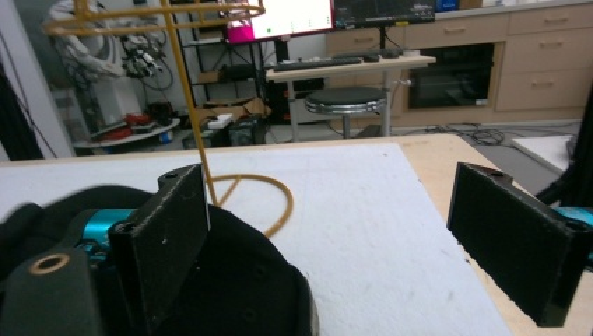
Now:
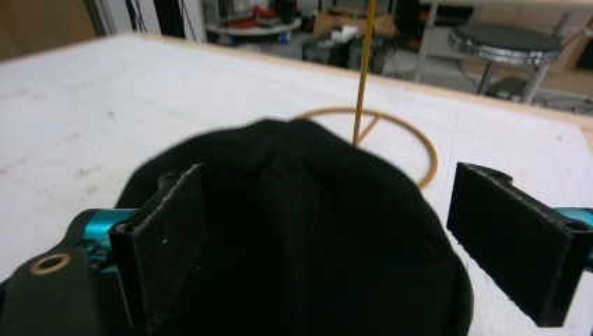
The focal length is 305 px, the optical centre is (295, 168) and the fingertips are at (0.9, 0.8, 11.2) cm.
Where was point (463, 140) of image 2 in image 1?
[314, 177]
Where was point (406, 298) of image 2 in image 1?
[240, 321]
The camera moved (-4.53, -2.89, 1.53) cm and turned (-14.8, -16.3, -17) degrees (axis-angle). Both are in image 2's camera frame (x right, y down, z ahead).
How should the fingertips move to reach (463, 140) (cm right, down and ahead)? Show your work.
Same point in image 1: (314, 177)
Lens distortion: small
Without the rotation = (314, 177) rotated by (14.8, 16.3, 17) degrees = (414, 115)
Shift in x = 414 − 463 = -49 px
Pixels from centre = 414 − 295 = 119 px
Depth = (focal length × move right − pixels from centre × move ahead) ÷ shift = (305 × (-4.53) − 119 × 1.53) ÷ (-49) = (-1381.65 − 182.07) ÷ (-49) = -1563.72 ÷ (-49) = 31.9 cm
Right of the camera ≈ 17.8 cm
Down from the camera ≈ -2.9 cm
From the fingertips = (right, down, depth) − fingertips = (17.8, -2.9, 31.9) − (0.9, 0.8, 11.2) = (16.9, -3.7, 20.7) cm
Between the fingers? no
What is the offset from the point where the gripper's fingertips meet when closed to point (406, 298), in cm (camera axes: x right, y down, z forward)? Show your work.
Same point in image 1: (240, 321)
Lens distortion: small
Without the rotation = (240, 321) rotated by (14.8, 16.3, 17) degrees = (301, 222)
Shift in x = 301 − 406 = -105 px
Pixels from centre = 301 − 295 = 6 px
Depth = (focal length × move right − pixels from centre × move ahead) ÷ shift = (305 × (-4.53) − 6 × 1.53) ÷ (-105) = (-1381.65 − 9.18) ÷ (-105) = -1390.83 ÷ (-105) = 13.2 cm
Right of the camera = (x − centre x) × depth ÷ focal length = (406 − 295) × 13.2 ÷ 305 = 4.8 cm
Down from the camera = (y − centre y) × depth ÷ focal length = (298 − 168) × 13.2 ÷ 305 = 5.6 cm
From the fingertips = (right, down, depth) − fingertips = (4.8, 5.6, 13.2) − (0.9, 0.8, 11.2) = (3.9, 4.8, 2.0) cm
Between the fingers? no
